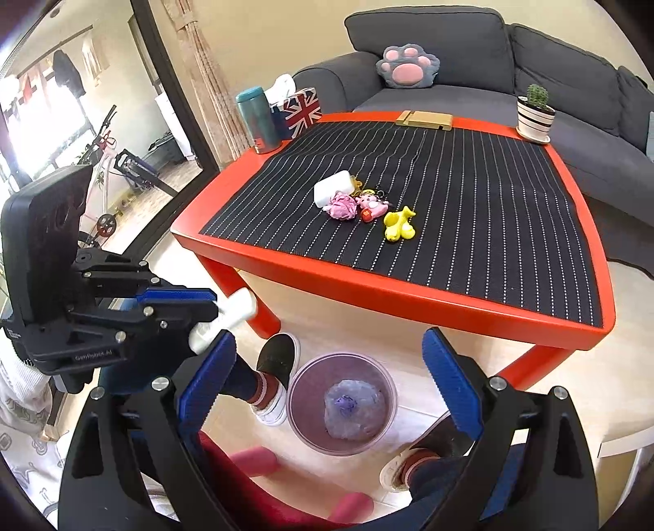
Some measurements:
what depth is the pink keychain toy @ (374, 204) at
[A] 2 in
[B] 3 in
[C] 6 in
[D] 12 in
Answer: [D] 12 in
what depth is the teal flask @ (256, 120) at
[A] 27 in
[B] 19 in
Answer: [B] 19 in
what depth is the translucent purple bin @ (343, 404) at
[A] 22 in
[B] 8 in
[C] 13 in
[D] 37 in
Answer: [A] 22 in
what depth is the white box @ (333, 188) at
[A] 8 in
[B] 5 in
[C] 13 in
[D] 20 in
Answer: [C] 13 in
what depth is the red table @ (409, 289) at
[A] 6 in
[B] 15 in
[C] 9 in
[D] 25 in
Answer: [C] 9 in
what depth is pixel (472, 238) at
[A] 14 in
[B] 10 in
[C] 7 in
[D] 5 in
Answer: [B] 10 in
